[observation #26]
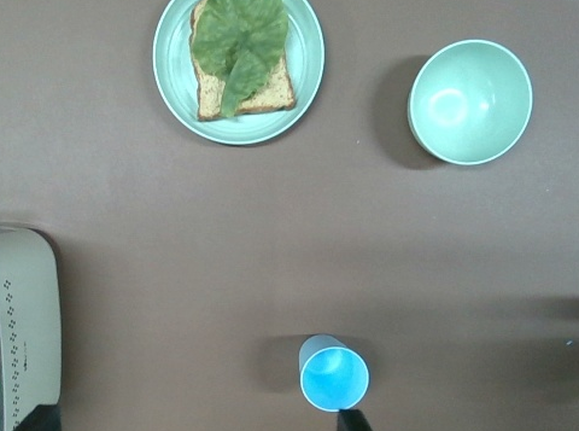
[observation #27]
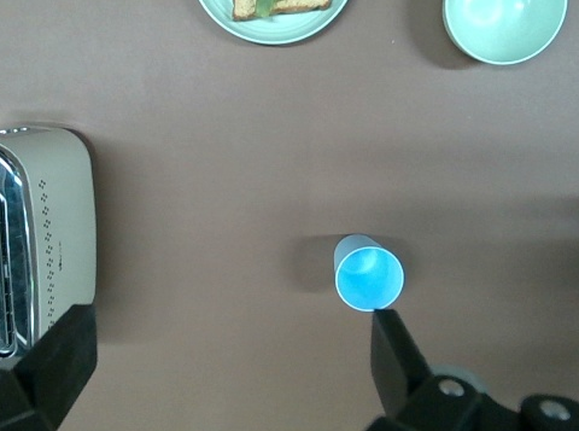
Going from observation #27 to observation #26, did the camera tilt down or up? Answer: Up.
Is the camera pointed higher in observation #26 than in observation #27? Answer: Yes.
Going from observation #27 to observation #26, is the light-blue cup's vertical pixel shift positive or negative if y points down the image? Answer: Positive.
